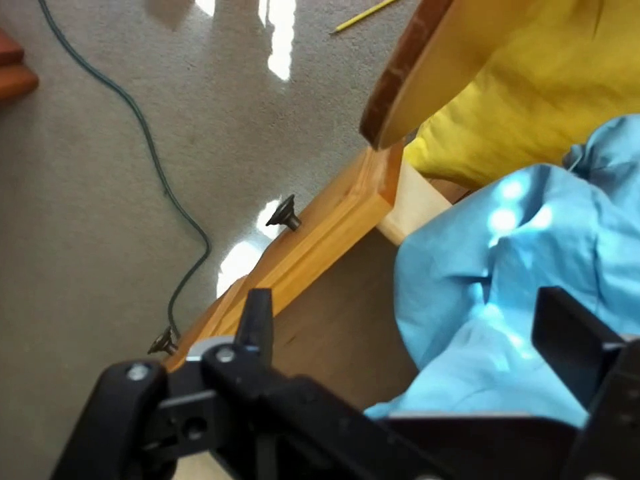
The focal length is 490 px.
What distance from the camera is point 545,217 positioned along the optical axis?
8.26 inches

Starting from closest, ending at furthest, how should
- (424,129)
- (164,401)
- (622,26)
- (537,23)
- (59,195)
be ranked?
(164,401) → (622,26) → (537,23) → (424,129) → (59,195)

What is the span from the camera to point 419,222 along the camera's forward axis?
307 millimetres

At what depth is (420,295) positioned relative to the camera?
277 mm

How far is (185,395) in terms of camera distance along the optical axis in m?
0.110

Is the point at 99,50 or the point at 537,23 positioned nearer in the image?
the point at 537,23

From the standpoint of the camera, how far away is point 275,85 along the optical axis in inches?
38.24

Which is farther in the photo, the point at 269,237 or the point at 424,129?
the point at 269,237

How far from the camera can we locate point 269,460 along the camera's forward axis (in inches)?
3.83

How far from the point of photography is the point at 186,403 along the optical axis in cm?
11.0

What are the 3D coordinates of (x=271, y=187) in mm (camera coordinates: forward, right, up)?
(1086, -107, 118)

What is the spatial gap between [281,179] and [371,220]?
2.709 feet

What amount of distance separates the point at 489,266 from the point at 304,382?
17.3cm

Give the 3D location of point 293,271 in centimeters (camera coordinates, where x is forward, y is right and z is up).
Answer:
(29.5, -1.6, -1.9)

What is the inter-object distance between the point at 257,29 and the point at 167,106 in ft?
0.866

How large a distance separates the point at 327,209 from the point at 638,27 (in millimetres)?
286

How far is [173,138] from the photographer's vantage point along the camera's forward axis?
3.529 feet

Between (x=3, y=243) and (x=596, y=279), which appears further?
(x=3, y=243)

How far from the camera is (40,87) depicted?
42.39 inches

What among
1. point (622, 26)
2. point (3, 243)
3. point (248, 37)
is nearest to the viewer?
point (622, 26)

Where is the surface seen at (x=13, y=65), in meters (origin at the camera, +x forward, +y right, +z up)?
(1.034, -0.649, 0.371)

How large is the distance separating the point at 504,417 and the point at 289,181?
996 mm

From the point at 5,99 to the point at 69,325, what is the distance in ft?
2.127
